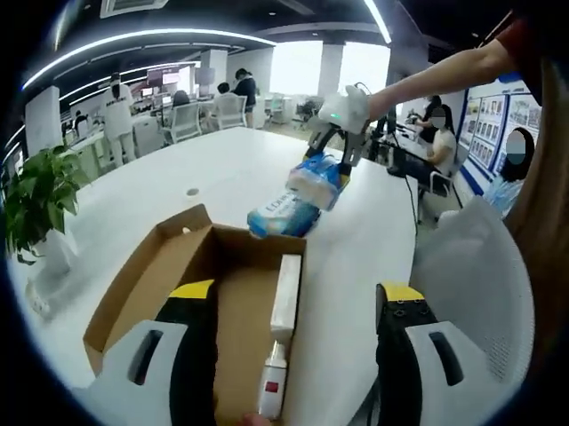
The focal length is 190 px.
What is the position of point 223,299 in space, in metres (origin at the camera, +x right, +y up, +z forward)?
(-0.112, -0.152, 0.262)

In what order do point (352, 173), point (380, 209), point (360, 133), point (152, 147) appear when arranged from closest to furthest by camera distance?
point (360, 133) < point (380, 209) < point (352, 173) < point (152, 147)

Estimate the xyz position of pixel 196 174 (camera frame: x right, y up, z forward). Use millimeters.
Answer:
(-339, 110, 599)

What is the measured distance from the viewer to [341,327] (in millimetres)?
243

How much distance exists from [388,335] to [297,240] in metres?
0.216

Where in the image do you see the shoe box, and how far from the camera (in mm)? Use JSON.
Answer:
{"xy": [244, 306], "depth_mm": 257}

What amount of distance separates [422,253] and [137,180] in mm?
957

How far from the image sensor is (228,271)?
30.9cm

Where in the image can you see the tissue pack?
(298, 199)

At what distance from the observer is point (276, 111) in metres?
4.536

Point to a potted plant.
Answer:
(36,199)

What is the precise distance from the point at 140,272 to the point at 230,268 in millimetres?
182

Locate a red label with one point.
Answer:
(271, 387)

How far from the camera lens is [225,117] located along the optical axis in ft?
8.672

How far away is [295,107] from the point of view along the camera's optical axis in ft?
14.929

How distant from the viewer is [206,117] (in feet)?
9.673

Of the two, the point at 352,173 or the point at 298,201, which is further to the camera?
the point at 352,173

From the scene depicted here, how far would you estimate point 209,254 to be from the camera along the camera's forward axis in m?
0.270

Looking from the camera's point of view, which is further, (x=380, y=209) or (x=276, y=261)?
(x=380, y=209)

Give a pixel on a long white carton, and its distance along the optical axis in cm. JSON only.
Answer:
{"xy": [285, 288], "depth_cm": 23.1}

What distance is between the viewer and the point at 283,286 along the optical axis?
23.5cm

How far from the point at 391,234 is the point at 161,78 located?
140.81 inches
